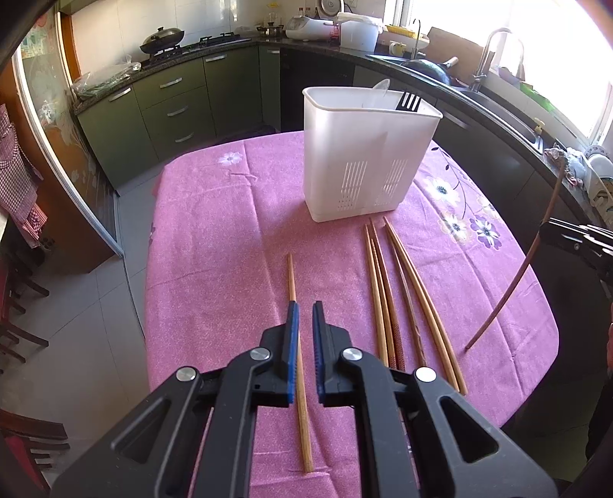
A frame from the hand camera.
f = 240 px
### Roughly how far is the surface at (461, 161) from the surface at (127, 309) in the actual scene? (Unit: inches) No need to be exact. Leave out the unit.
62

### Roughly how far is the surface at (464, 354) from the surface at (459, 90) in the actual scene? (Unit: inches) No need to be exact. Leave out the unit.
38

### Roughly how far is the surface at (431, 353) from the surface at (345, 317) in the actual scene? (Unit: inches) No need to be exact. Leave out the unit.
4

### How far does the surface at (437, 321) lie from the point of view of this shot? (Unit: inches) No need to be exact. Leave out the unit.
9

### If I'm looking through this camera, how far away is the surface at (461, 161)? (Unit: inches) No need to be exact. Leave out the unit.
25

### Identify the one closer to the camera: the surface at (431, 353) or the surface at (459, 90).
surface at (431, 353)

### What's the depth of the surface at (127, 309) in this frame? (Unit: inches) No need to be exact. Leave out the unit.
36

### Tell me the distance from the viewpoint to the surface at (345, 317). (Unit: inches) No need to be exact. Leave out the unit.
9

